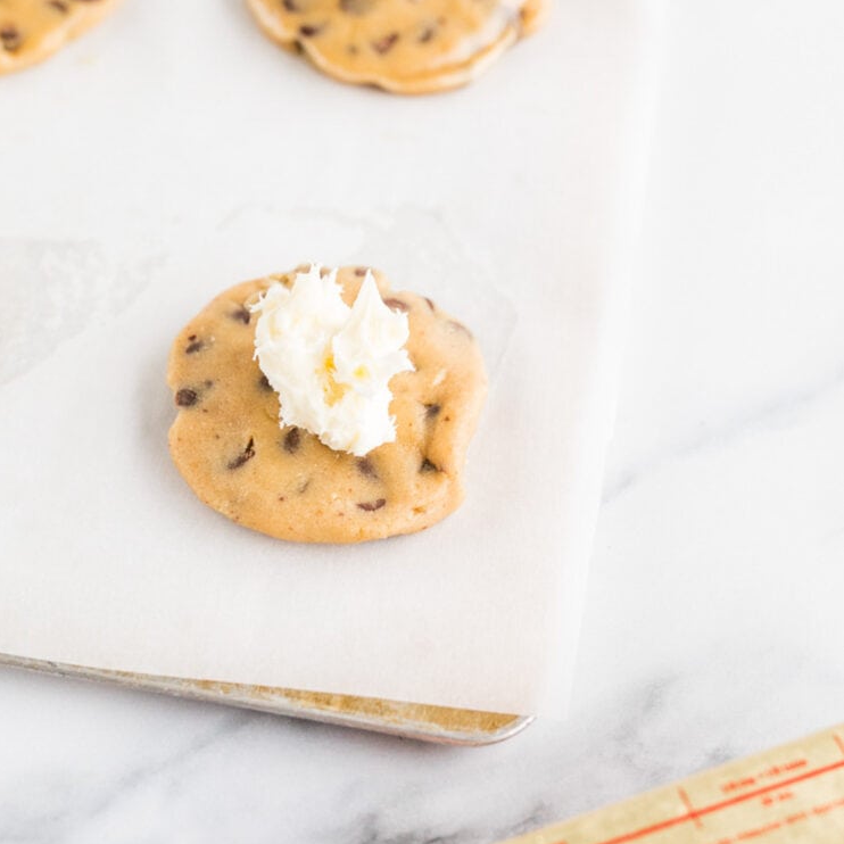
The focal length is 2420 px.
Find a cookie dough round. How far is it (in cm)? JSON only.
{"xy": [298, 458], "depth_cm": 43.3}
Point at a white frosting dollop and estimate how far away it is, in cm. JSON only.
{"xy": [332, 358], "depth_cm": 42.4}
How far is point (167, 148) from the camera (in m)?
0.492
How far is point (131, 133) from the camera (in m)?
0.495
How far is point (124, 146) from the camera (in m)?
0.492
